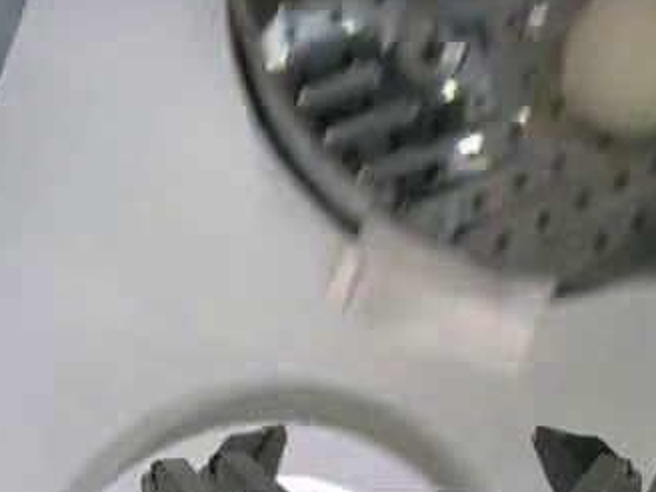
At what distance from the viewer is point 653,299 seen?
476 mm

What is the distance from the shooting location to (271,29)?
32.7 cm

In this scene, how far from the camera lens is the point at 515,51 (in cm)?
34.2

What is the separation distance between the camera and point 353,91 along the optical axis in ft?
1.092

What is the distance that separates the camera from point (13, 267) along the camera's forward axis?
1.470 feet

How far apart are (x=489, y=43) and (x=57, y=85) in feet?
0.977

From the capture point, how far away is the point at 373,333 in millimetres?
457

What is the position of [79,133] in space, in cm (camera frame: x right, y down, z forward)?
(-16.8, -7.6, 46.6)

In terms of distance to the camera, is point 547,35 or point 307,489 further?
point 307,489

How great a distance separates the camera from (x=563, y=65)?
13.38 inches

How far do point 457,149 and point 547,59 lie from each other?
7.0 centimetres

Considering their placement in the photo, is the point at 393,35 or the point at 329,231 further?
the point at 329,231

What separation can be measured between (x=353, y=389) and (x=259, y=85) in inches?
9.55

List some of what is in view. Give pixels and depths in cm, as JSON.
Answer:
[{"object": "steamer", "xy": [337, 117], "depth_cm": 33.0}]

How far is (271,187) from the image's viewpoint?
18.45 inches

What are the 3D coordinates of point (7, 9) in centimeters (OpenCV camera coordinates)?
(-47.9, -35.4, 104.4)

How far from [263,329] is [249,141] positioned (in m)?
0.132

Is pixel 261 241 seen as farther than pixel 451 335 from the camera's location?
Yes
